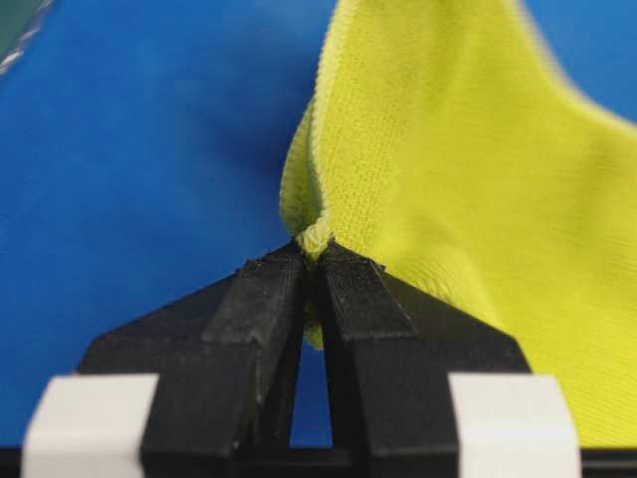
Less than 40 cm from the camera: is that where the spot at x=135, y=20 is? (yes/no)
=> yes
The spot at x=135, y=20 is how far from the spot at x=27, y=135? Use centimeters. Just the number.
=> 6.0
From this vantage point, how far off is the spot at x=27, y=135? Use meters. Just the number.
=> 0.214
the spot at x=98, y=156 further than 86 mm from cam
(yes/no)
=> yes
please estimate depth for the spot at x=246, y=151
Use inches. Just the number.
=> 8.1
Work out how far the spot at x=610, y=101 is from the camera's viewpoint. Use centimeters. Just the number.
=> 21.1
